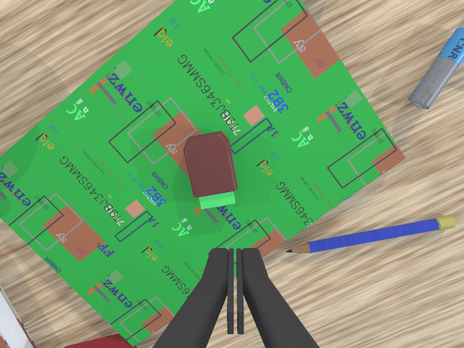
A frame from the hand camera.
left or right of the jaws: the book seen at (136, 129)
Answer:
left
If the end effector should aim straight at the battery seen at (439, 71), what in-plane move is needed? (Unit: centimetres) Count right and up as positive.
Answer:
[12.8, 8.0]
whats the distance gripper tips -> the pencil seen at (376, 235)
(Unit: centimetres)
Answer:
14.1
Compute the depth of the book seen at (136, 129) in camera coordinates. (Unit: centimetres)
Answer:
20.9
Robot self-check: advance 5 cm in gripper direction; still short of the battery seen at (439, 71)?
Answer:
yes
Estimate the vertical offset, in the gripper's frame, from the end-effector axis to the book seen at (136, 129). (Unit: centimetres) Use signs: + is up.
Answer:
4.4
